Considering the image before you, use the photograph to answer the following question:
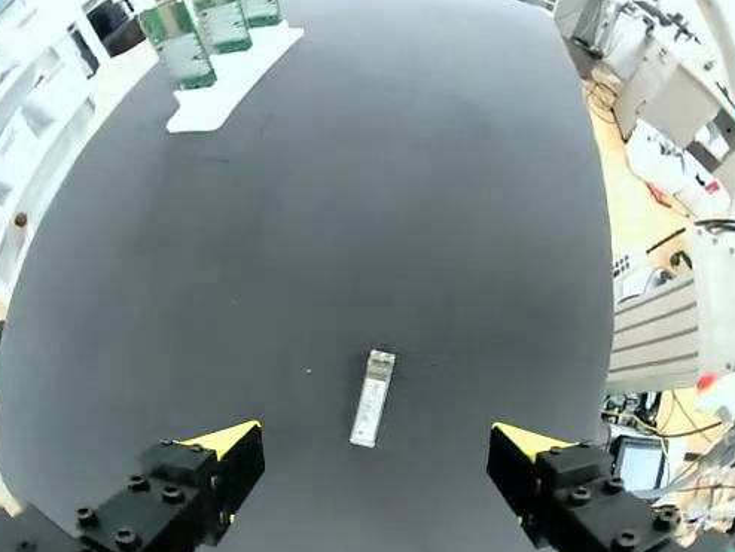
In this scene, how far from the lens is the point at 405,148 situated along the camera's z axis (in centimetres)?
24.3

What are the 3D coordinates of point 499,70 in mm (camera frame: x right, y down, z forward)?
(156, -258, 299)

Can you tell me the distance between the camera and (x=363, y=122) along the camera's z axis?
10.14 inches

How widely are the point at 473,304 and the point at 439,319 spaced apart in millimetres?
25

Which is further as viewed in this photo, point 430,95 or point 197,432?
point 430,95

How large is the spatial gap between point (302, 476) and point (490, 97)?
0.37 meters

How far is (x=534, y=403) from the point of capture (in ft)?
0.53

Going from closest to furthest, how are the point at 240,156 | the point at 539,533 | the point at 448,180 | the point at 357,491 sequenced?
the point at 539,533 < the point at 357,491 < the point at 448,180 < the point at 240,156

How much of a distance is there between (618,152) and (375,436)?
203.4 centimetres

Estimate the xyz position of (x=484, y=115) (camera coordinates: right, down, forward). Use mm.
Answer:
(111, -160, 262)

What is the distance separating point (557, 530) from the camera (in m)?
0.05

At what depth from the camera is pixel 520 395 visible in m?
0.17

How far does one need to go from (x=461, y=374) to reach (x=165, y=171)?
31.5cm

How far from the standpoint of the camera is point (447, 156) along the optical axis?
0.24 m

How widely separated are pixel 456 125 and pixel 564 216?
0.12 m

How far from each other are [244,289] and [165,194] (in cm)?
14.3

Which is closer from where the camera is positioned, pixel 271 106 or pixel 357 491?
pixel 357 491

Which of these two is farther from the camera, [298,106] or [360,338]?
[298,106]

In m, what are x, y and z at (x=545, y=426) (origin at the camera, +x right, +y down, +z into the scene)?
(0.112, 0.091, 0.156)

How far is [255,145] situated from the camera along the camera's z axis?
10.00 inches

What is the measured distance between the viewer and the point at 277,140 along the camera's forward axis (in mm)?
254

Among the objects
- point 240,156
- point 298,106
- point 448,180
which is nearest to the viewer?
point 448,180

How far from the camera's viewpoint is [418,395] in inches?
6.66
